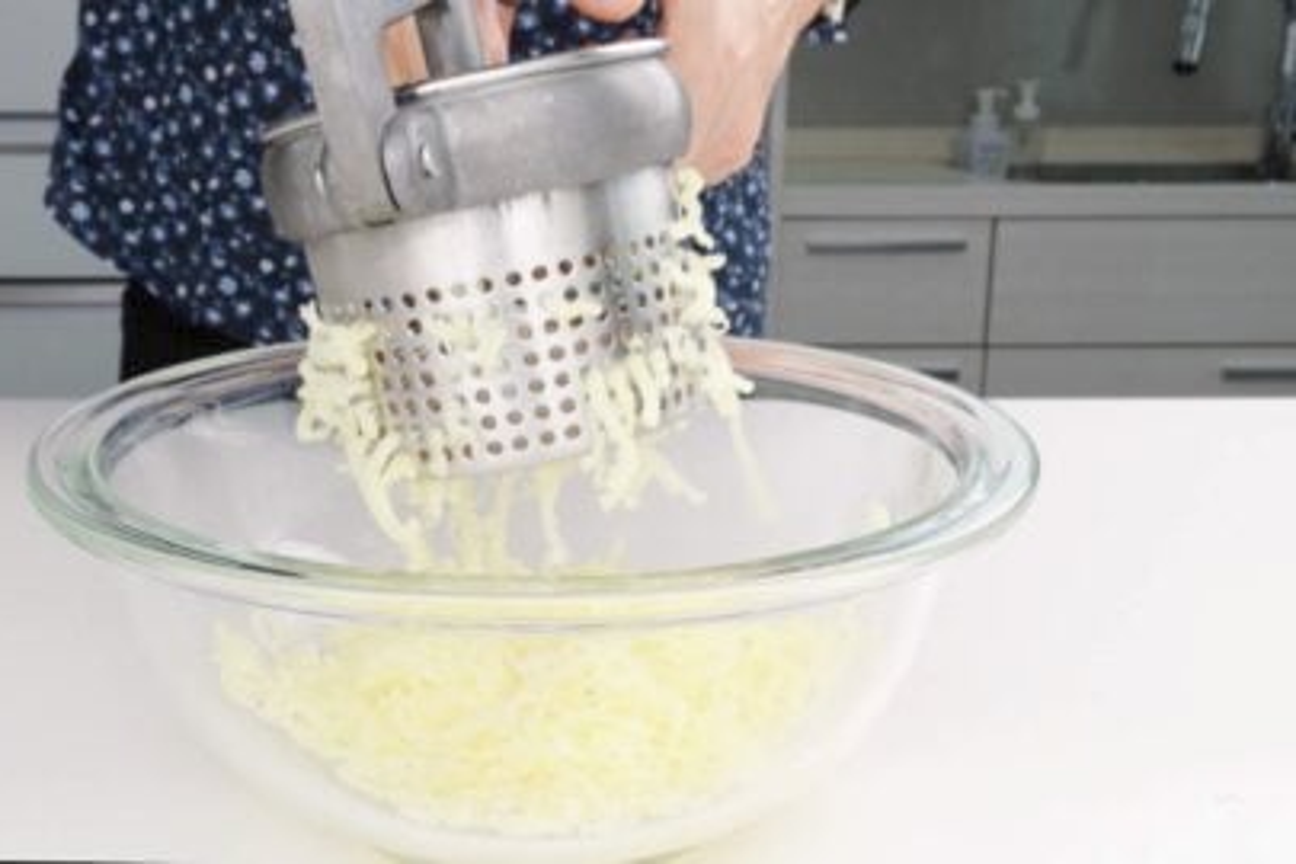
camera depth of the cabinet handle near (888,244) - 4.6m.
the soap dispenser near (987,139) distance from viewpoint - 4.8m.
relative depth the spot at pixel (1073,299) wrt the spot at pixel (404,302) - 2.5m.
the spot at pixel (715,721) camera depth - 2.2m.
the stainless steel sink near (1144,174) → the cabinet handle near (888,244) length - 0.7m.
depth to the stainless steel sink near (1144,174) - 5.0m.
